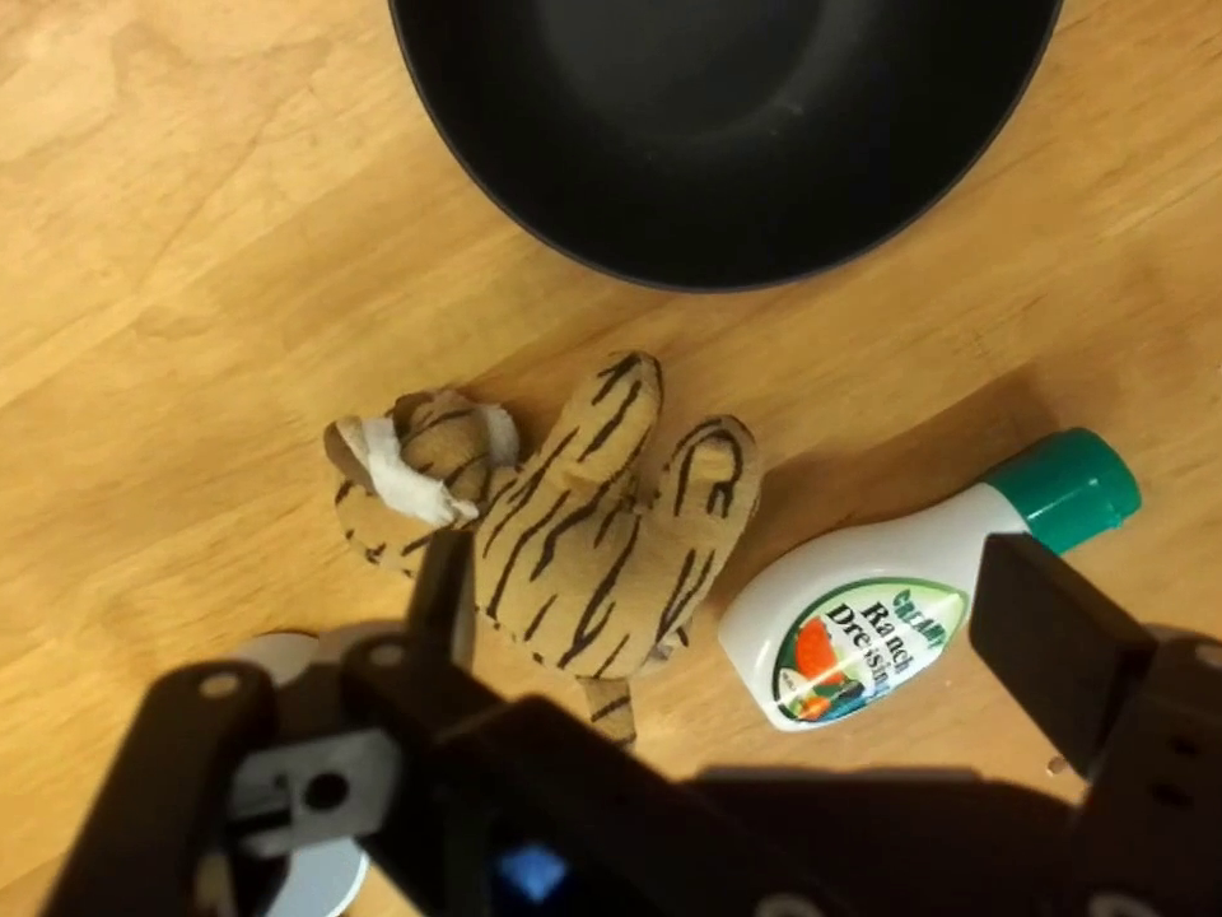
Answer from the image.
The green cap located at (1067,482) is approximately 3.6 cm in width.
The round matte-black bowl located at (710,142) appears at a camera distance of 29.7 cm.
The nearer to the camera, of the green cap located at (1067,482) and the tiger toy located at (602,555), is the tiger toy.
